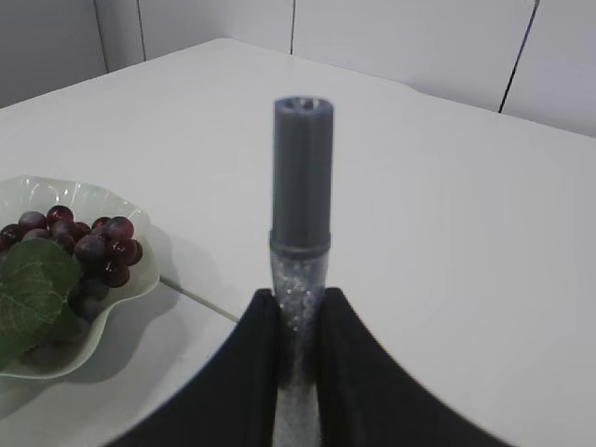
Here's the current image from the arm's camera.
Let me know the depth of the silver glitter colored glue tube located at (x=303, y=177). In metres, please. about 0.093 m
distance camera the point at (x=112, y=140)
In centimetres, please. about 58.2 cm
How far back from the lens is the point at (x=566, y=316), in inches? about 15.0 in
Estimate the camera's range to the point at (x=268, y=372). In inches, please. about 3.5 in
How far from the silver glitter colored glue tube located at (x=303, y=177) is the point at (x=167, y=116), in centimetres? about 59.7 cm
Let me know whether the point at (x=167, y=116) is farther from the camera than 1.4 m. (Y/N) N
